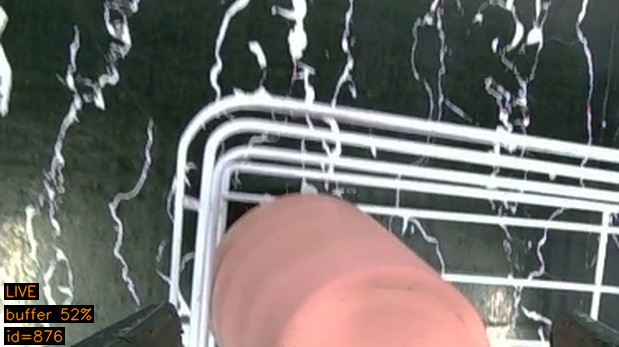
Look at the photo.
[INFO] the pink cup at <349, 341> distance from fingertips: 1cm.
